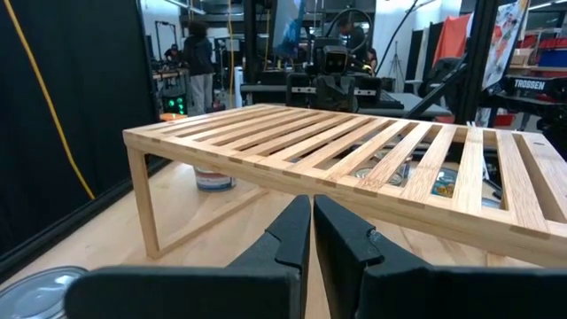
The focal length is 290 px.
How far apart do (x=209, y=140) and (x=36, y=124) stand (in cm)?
143.4

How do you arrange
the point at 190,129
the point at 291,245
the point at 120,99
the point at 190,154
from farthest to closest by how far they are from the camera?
the point at 120,99
the point at 190,129
the point at 190,154
the point at 291,245

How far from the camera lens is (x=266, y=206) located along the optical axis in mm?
503

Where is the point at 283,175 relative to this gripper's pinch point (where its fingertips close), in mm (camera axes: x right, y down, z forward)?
(-12, -9, 104)

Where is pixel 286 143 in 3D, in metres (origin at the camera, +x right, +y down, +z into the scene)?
(0.001, -0.017, 0.276)

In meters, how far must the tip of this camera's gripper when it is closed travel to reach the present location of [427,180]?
0.117

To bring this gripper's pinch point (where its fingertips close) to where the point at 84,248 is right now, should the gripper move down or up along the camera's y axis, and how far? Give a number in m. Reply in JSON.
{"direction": "down", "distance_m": 0.101}

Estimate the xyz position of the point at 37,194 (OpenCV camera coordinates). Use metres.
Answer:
(-1.167, 0.152, 1.334)

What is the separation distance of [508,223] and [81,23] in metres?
1.817

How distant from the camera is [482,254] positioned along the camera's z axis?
1.207ft

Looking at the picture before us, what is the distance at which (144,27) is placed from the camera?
1.636 m

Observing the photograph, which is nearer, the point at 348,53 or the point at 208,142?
the point at 208,142

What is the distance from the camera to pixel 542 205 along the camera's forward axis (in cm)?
17.4

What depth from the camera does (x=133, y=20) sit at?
5.135ft

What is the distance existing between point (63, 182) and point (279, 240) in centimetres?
163.9

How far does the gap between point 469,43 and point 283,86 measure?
0.632 metres

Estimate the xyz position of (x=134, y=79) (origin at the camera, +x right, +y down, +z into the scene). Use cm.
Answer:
(-87.7, -47.9, 164.7)

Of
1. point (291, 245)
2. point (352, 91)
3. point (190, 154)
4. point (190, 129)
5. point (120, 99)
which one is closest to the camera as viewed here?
point (291, 245)

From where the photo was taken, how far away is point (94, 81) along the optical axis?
1.497 metres

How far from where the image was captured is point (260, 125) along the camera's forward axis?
1.086 ft

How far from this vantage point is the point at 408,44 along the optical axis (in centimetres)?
382.0

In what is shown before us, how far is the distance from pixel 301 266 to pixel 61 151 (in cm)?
160.4

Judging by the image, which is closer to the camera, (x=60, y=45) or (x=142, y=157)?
(x=142, y=157)

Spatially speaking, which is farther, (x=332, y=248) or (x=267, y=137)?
(x=267, y=137)

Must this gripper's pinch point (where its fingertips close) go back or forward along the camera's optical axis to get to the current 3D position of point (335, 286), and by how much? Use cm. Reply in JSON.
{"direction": "back", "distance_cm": 2.8}

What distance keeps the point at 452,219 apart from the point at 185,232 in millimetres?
363

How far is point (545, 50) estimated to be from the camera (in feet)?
9.787
